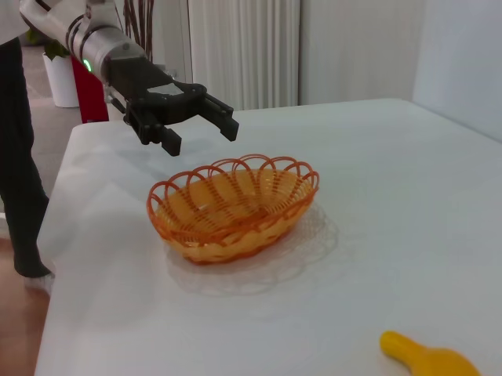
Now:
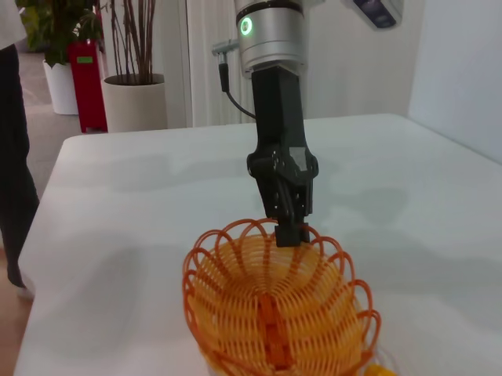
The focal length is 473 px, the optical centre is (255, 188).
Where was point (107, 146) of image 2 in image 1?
[115, 134]
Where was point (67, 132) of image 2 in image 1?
[70, 124]
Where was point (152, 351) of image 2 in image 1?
[171, 322]
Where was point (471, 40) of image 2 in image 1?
[474, 23]
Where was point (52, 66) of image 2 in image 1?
[51, 58]
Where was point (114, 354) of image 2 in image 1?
[135, 326]
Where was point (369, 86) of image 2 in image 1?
[371, 72]
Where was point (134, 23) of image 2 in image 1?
[134, 14]
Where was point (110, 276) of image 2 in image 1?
[126, 255]
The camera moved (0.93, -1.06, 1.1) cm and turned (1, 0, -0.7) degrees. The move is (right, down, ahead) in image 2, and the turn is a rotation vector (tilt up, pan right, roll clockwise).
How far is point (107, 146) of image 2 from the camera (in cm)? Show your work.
In image 1: (115, 134)
Lens distortion: small
Corrected for the turn = (115, 134) rotated by (-1, 0, 0.7) degrees = (116, 141)
Disparity in x = 116 - 107 = 9 px, too small to triangulate
Depth ~ 74.9 cm
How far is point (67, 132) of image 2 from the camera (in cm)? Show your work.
In image 1: (70, 124)
Lens distortion: small
Corrected for the turn = (70, 124) rotated by (-1, 0, 0.7) degrees = (71, 130)
Disparity in x = 71 - 67 = 4 px, too small to triangulate
Depth ~ 309.8 cm
